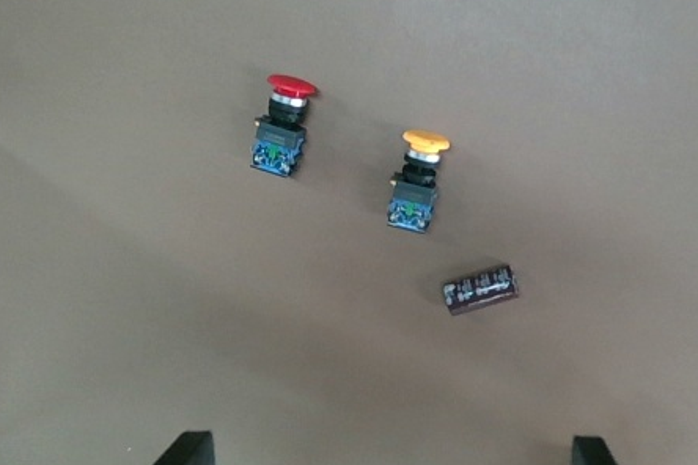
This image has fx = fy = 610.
1. If columns are counted from the image's left edge, is the yellow button at (418,184)'s column number minus the red button at (282,128)'s positive or negative?
positive
2. Would a robot be mistaken if it reported that the dark cylinder at (481,289) appears left of the red button at (282,128) in the camera image?
yes
3. If a horizontal line sweeps up the photo from its bottom edge, which would it touch first, the dark cylinder at (481,289) or the red button at (282,128)?
the dark cylinder
4. Would the yellow button at (418,184) have a bigger row number than the dark cylinder at (481,289) in an image array where row 0 is the top?
no
